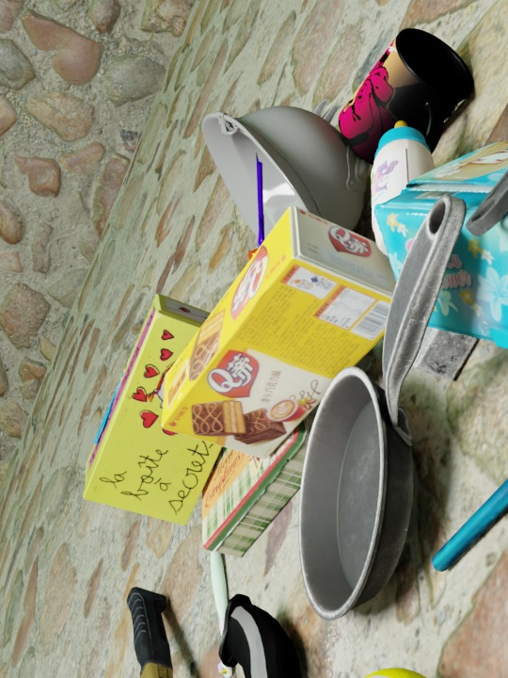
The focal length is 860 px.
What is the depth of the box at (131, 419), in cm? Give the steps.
Edge pixels: (205, 311), (129, 511)
Actual size ~ 22.7 cm
Size in pixels = sqrt((205 - 129)**2 + (511 - 311)**2) = 214 px
Distance = focal length * actual size / size in pixels = 860 * 22.7 / 214 = 91.2 cm
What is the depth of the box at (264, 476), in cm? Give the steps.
Edge pixels: (312, 415), (203, 545)
Actual size ~ 17.1 cm
Size in pixels = sqrt((312 - 203)**2 + (545 - 415)**2) = 170 px
Distance = focal length * actual size / size in pixels = 860 * 17.1 / 170 = 86.5 cm
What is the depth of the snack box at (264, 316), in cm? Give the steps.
Edge pixels: (357, 233), (211, 442)
Actual size ~ 21.3 cm
Size in pixels = sqrt((357 - 211)**2 + (442 - 233)**2) = 255 px
Distance = focal length * actual size / size in pixels = 860 * 21.3 / 255 = 71.8 cm
